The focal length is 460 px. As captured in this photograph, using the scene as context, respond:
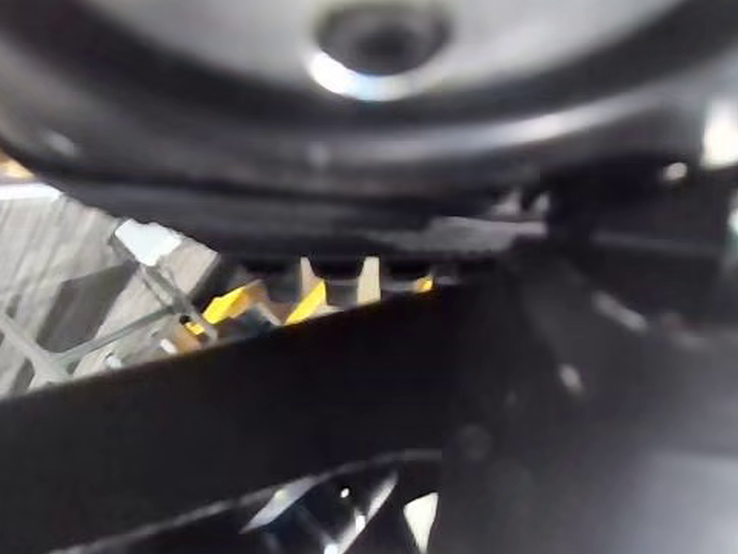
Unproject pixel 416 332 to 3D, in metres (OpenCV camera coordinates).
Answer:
(0.010, 0.011, 0.091)

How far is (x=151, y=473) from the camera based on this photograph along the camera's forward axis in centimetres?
7.5

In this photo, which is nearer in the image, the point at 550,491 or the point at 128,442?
the point at 550,491

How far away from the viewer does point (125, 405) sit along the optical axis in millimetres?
79

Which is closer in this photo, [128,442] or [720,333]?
[720,333]

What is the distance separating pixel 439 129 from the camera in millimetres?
50

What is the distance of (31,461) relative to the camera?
72 millimetres

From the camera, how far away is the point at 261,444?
0.259 feet

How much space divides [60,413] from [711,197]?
3.91 inches

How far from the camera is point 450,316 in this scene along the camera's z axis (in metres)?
0.093

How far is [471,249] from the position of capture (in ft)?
0.223

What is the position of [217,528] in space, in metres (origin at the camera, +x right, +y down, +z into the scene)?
(-0.032, 0.053, 0.091)

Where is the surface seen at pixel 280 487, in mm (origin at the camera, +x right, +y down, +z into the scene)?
(-16, 37, 76)

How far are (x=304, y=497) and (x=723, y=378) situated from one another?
0.086m

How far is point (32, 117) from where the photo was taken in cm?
4.9

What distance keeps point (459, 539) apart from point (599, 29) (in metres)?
0.059

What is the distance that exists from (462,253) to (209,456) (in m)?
0.055

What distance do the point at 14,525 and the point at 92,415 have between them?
20 mm

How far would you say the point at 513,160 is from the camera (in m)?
0.052

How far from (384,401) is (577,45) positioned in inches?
2.43
